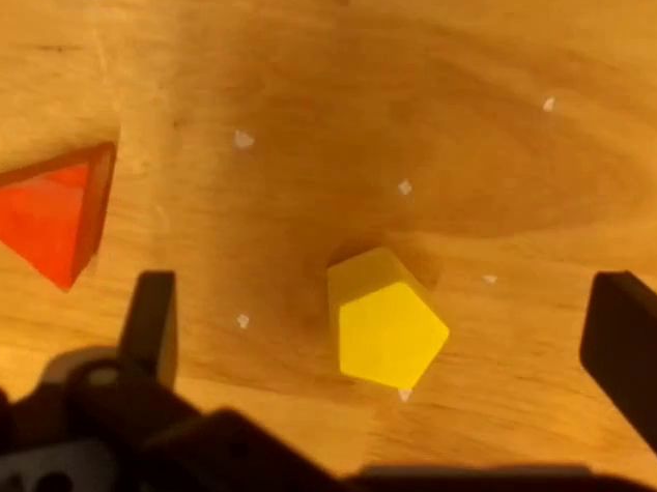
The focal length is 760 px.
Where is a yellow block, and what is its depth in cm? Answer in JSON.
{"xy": [389, 330], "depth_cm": 28.1}
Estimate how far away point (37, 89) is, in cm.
29.1
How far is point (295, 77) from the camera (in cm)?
28.8
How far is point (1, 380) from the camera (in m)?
0.33
